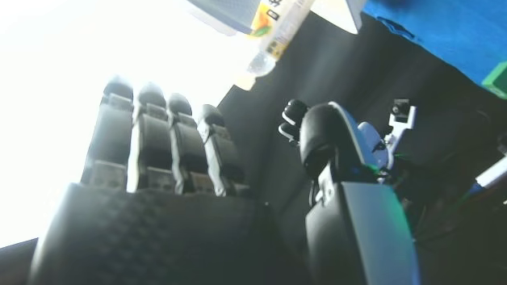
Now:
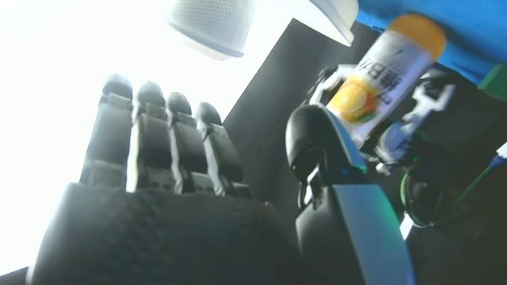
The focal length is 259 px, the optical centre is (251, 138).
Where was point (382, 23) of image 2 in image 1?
[388, 12]
